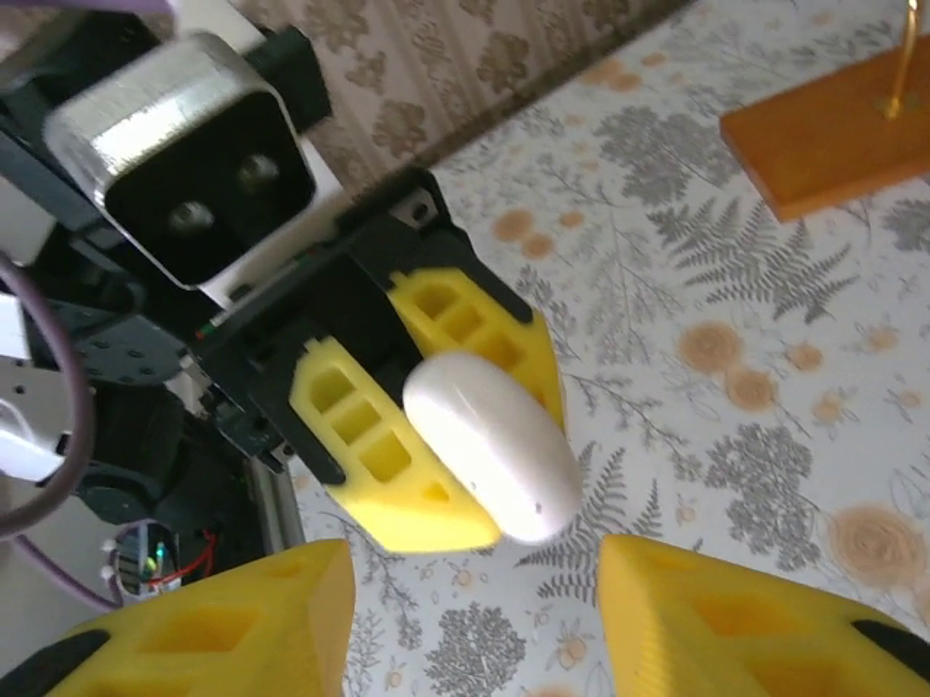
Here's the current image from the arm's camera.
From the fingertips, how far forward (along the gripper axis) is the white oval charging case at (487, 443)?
0.029 m
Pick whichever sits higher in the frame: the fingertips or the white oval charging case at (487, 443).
the white oval charging case at (487, 443)
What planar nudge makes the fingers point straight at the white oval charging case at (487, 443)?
0.003 m to the right, then 0.004 m up
